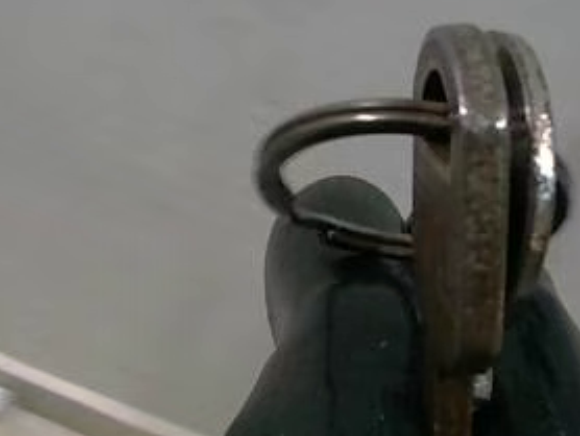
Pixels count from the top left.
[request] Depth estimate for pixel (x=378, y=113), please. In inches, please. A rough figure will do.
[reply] Roughly 3 inches.
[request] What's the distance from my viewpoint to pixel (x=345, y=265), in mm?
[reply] 79 millimeters from the camera.
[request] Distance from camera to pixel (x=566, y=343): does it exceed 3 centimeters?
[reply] Yes.
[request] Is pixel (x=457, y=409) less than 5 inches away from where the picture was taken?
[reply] Yes.
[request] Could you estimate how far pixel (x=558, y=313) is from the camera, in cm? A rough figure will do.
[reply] Pixel (x=558, y=313) sits about 7 centimeters away.
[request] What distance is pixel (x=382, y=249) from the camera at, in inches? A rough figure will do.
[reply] It's roughly 3 inches from the lens.
